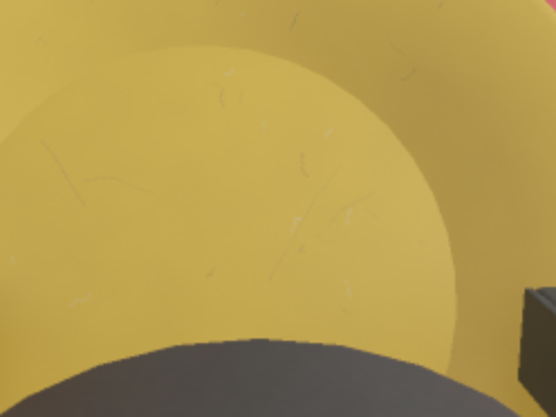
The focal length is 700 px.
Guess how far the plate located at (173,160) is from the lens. about 5.9 inches
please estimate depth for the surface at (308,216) about 6.0 inches
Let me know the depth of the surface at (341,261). about 5.9 inches
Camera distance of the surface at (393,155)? about 6.2 inches
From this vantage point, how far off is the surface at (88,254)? about 5.6 inches
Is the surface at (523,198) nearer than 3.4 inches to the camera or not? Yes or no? no
